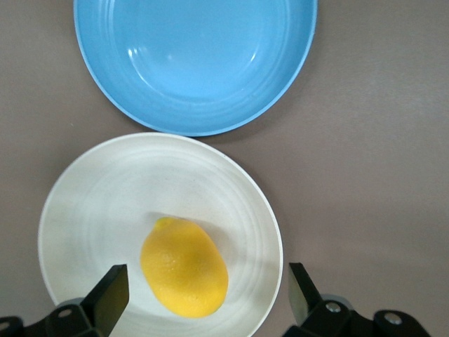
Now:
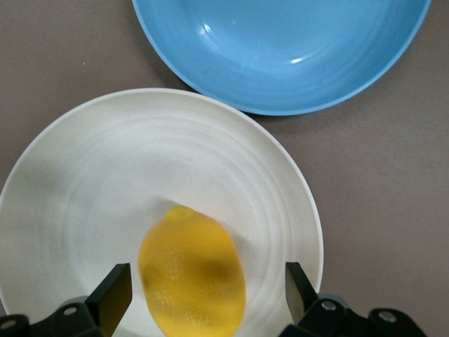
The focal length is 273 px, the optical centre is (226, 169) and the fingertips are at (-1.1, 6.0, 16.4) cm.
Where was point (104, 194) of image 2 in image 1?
[111, 219]
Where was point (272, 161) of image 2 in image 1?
[225, 167]
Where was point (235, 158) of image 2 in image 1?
[200, 170]
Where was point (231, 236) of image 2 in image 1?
[209, 231]
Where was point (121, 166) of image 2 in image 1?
[118, 196]
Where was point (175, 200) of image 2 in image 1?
[163, 212]
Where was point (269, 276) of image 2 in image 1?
[249, 254]
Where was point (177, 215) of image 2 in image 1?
[160, 225]
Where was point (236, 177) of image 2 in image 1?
[204, 184]
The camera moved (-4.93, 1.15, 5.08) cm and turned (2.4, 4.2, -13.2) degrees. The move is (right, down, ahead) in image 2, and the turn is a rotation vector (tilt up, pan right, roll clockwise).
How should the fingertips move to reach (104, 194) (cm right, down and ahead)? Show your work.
In image 1: (111, 219)
Lens distortion: small
Without the rotation = (111, 219) rotated by (-2.4, -4.2, 13.2) degrees = (76, 202)
Parallax in x = 76 - 104 = -28 px
Pixels from centre = 76 - 226 = -150 px
Depth = (focal length * move right - pixels from centre * move ahead) / parallax = (273 * (-4.93) - (-150) * 5.08) / (-28) = (-1345.89 - (-762)) / (-28) = -583.89 / (-28) = 20.9 cm
Right of the camera = (x - centre x) * depth / focal length = (104 - 226) * 20.9 / 273 = -9.3 cm
Down from the camera = (y - centre y) * depth / focal length = (194 - 169) * 20.9 / 273 = 1.9 cm
From the fingertips = (right, down, depth) - fingertips = (-9.3, 1.9, 20.9) - (-1.1, 6.0, 16.4) = (-8.2, -4.1, 4.5) cm
Between the fingers? no
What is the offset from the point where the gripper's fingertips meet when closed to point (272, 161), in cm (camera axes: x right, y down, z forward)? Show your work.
In image 1: (225, 167)
Lens distortion: small
Without the rotation = (225, 167) rotated by (-2.4, -4.2, 13.2) degrees = (204, 176)
Parallax in x = 204 - 272 = -68 px
Pixels from centre = 204 - 226 = -22 px
Depth = (focal length * move right - pixels from centre * move ahead) / parallax = (273 * (-4.93) - (-22) * 5.08) / (-68) = (-1345.89 - (-111.76)) / (-68) = -1234.13 / (-68) = 18.1 cm
Right of the camera = (x - centre x) * depth / focal length = (272 - 226) * 18.1 / 273 = 3.0 cm
Down from the camera = (y - centre y) * depth / focal length = (161 - 169) * 18.1 / 273 = -0.5 cm
From the fingertips = (right, down, depth) - fingertips = (3.0, -0.5, 18.1) - (-1.1, 6.0, 16.4) = (4.1, -6.5, 1.7) cm
Between the fingers? no
